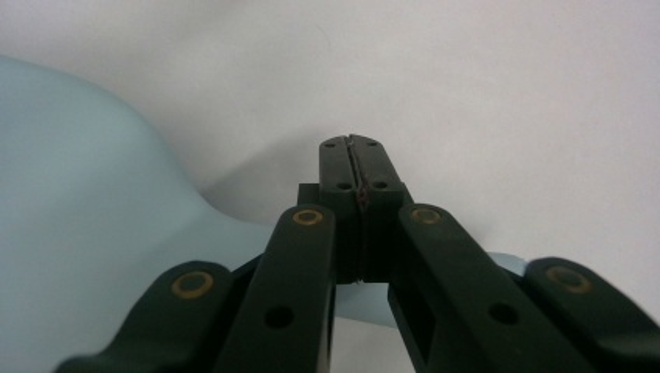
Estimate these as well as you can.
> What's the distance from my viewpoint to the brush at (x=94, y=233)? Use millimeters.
around 95 mm
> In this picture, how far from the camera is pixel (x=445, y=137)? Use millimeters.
around 128 mm
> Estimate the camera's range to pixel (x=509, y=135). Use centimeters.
around 13.3 cm
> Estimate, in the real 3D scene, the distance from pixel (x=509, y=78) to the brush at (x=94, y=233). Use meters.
around 0.154 m
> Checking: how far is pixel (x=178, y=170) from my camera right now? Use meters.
around 0.106 m
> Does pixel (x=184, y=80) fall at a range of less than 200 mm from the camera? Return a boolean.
true
